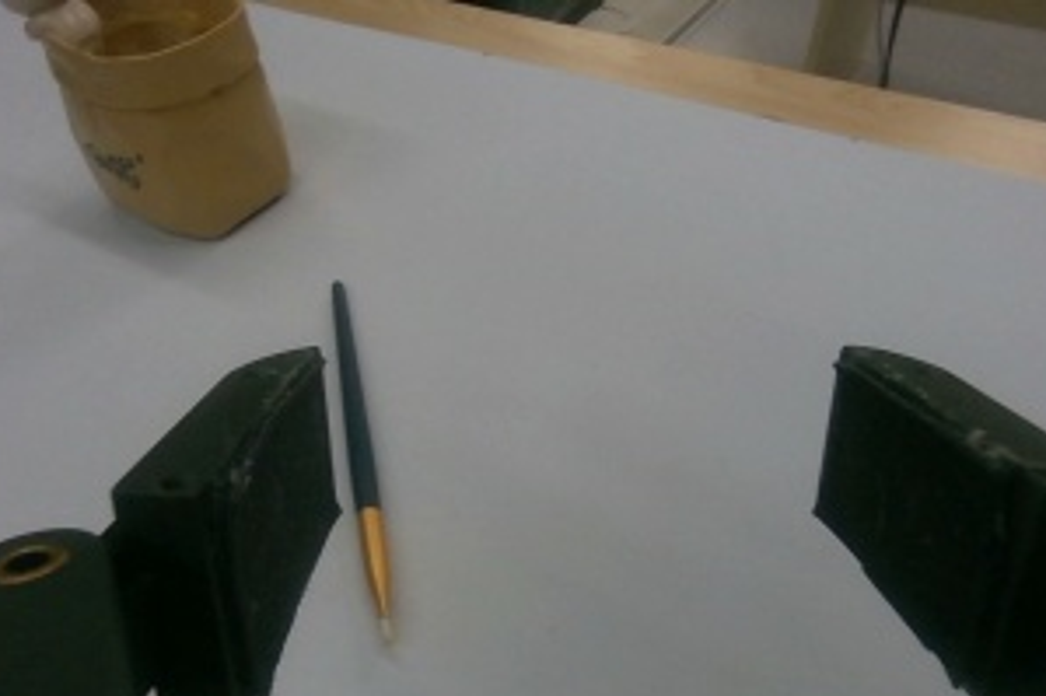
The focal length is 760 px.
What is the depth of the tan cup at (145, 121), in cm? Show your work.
Actual size ≈ 7.4 cm
Edge pixels: (79, 143), (262, 84)
Size in the image = √((262 - 79)² + (143 - 84)²) = 192 px
Distance = focal length × actual size / size in the image = 760 × 7.4 / 192 = 29.3 cm
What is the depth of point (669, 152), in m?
0.35
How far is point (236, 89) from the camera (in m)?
0.28
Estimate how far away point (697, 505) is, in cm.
22.4
